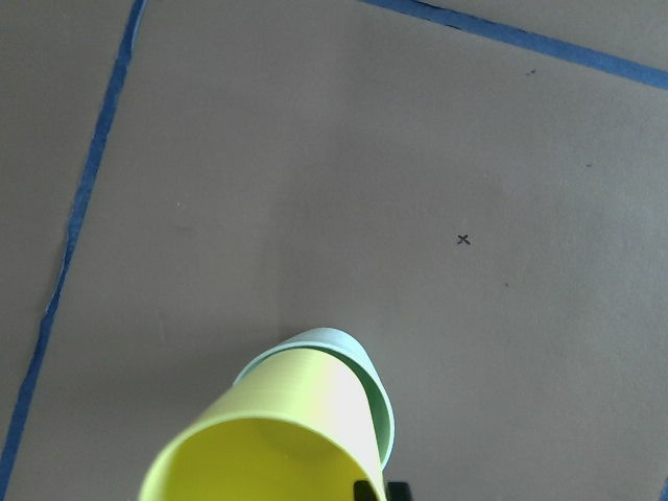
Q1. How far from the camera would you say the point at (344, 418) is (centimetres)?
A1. About 16.4 centimetres.

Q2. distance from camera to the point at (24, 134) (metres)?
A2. About 0.310 metres.

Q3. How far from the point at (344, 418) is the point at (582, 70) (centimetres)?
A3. About 24.8 centimetres.

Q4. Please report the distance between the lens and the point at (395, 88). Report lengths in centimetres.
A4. About 29.2 centimetres.

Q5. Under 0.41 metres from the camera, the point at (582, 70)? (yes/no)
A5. Yes.

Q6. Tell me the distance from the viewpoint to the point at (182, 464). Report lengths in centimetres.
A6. About 17.2 centimetres.

